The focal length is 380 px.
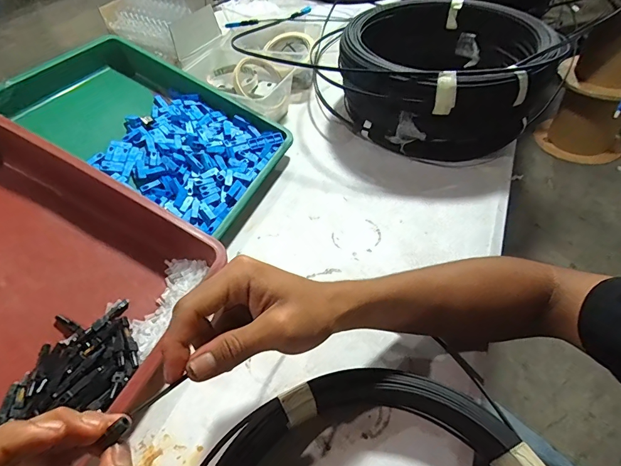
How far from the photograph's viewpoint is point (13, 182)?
1.440 feet

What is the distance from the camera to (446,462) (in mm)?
303

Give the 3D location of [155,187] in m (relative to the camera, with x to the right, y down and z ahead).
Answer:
(-0.191, -0.057, 0.480)

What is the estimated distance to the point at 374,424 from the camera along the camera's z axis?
1.074 ft

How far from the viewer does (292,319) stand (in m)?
0.243

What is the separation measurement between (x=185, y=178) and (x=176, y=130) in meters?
0.085

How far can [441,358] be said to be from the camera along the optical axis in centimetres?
35.3

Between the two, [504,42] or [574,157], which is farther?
[574,157]

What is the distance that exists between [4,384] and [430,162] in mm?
527

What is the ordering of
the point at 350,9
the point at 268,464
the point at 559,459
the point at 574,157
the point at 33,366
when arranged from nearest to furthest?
the point at 268,464, the point at 33,366, the point at 559,459, the point at 350,9, the point at 574,157

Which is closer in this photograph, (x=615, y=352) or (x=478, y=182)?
(x=615, y=352)

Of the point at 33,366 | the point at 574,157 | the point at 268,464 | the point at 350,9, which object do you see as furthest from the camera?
the point at 574,157

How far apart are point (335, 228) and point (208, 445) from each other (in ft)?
0.876

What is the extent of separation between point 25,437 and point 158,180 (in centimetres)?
34.4

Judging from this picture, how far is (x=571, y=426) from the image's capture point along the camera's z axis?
96.9cm

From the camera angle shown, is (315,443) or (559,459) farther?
(559,459)

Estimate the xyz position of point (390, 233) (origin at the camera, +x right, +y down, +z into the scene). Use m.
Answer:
(0.097, 0.001, 0.466)

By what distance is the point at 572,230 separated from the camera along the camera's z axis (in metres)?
1.360

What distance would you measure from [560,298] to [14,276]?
511 millimetres

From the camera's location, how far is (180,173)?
0.490m

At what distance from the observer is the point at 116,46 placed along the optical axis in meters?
0.567

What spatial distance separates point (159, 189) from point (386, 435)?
1.217 feet

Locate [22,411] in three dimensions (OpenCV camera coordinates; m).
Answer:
(-0.237, 0.147, 0.323)
